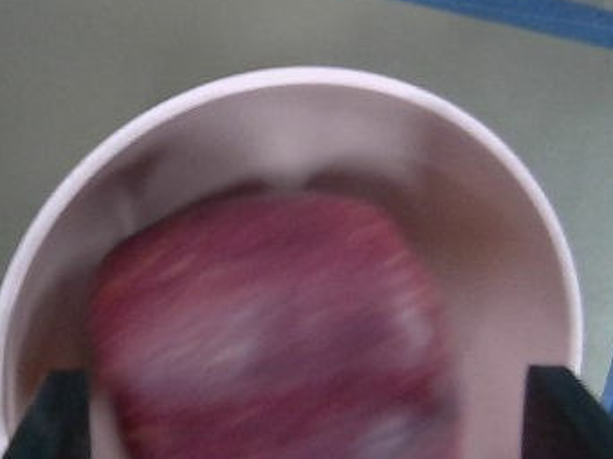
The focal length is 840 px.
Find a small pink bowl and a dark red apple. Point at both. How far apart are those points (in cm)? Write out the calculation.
Small pink bowl: at (339, 130), depth ≈ 18.3 cm
Dark red apple: at (274, 357), depth ≈ 15.8 cm
Difference in the image plane ≈ 4.7 cm
Depth difference = 18.3 - 15.8 = 2.5 cm
Total distance = sqrt(difference in the image plane^2 + depth difference^2) = sqrt(4.7^2 + 2.5^2) = 5.3 cm
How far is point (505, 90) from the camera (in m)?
0.221
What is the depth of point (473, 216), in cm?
18.7
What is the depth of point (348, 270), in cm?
16.4
